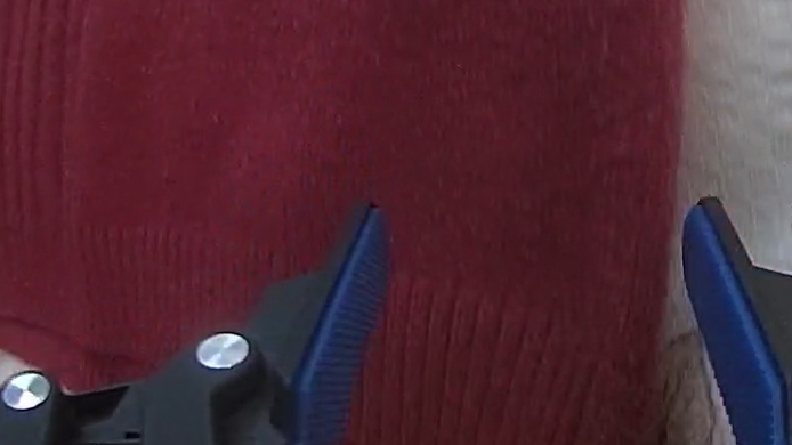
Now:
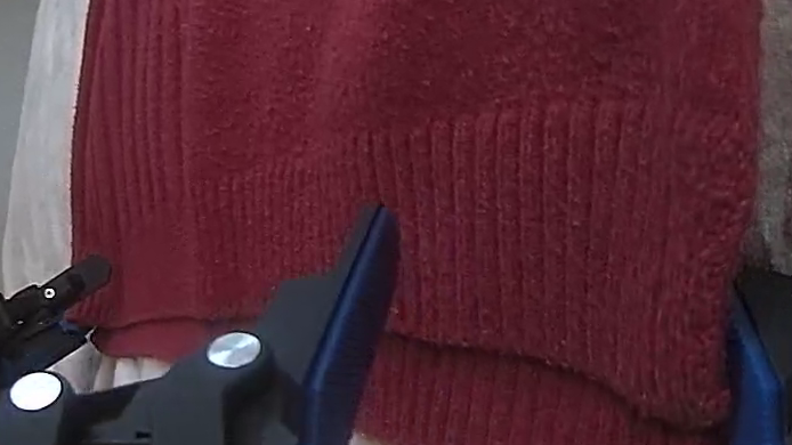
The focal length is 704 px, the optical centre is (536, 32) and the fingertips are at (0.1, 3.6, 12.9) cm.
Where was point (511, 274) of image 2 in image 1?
[413, 407]
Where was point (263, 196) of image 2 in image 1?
[155, 255]
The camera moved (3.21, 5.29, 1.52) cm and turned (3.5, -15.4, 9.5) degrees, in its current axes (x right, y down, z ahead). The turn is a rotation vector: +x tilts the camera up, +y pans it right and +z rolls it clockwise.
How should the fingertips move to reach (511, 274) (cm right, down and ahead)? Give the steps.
In image 1: (413, 407)
Lens distortion: too large to triangulate
Depth ≈ 12.4 cm
Right of the camera ≈ -0.5 cm
Down from the camera ≈ 4.5 cm
Offset = (right, down, depth) - fingertips = (-0.5, 4.5, 12.4) - (0.1, 3.6, 12.9) = (-0.6, 0.9, -0.5) cm
Between the fingers? yes
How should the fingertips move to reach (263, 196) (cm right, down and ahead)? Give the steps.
In image 1: (155, 255)
Lens distortion: too large to triangulate
Depth ≈ 20.0 cm
Right of the camera ≈ -8.4 cm
Down from the camera ≈ 5.0 cm
Offset = (right, down, depth) - fingertips = (-8.4, 5.0, 20.0) - (0.1, 3.6, 12.9) = (-8.5, 1.4, 7.1) cm
Between the fingers? no
